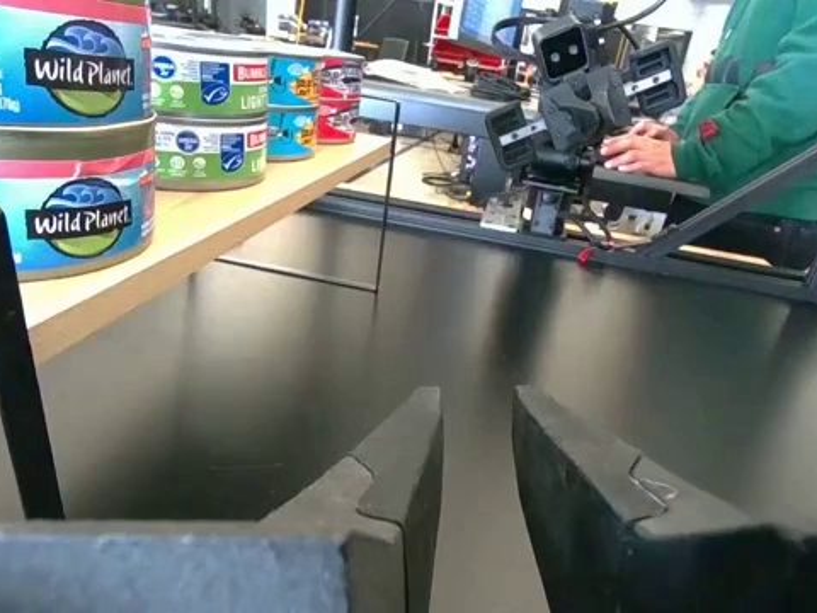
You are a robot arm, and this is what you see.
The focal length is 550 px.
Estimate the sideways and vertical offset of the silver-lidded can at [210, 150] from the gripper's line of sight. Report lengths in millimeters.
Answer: 114 left and 39 up
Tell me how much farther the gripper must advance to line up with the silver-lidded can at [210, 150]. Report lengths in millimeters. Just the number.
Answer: 174
